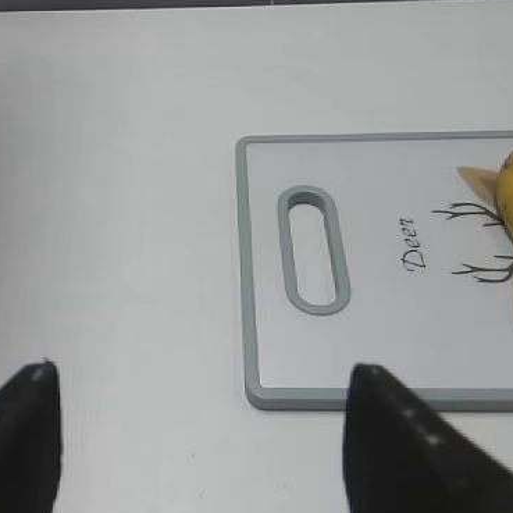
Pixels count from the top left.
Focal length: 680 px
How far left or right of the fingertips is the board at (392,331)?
right by 11.8 cm

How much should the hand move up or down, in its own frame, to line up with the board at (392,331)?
down by 12.4 cm

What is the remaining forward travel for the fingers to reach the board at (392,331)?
approx. 25.9 cm

